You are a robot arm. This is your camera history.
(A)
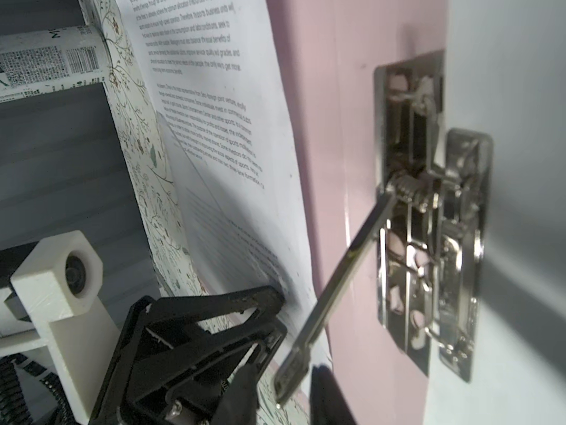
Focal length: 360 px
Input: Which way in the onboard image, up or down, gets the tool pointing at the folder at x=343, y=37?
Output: up
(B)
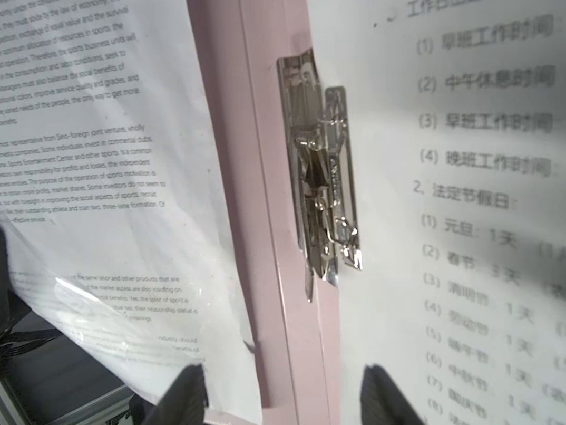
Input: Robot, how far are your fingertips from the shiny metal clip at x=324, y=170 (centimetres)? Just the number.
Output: 8.0
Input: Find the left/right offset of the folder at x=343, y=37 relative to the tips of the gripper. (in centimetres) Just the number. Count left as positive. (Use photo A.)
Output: -1.9
